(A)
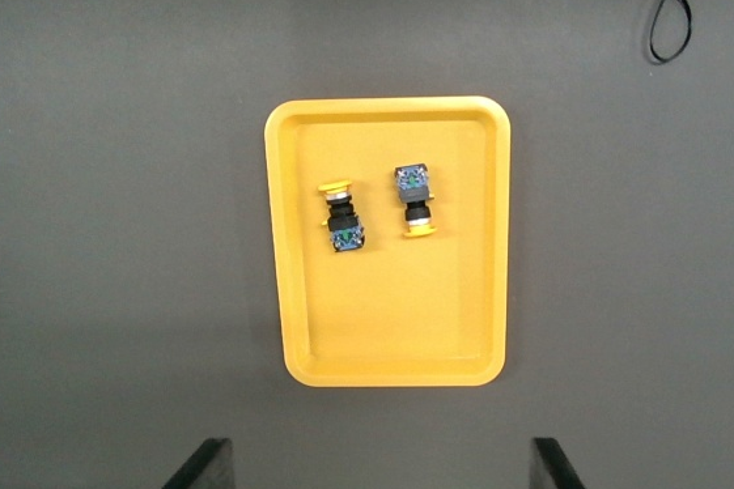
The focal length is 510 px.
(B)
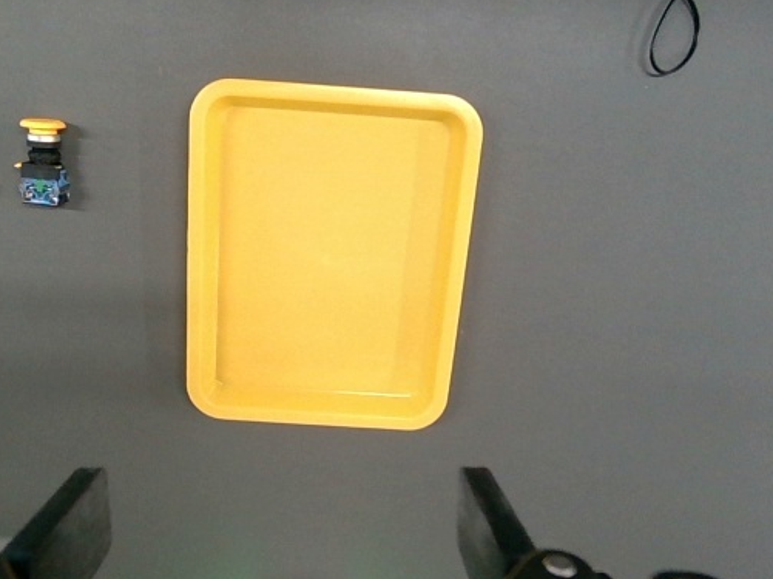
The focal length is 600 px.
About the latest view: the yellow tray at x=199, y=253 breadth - 27 centimetres
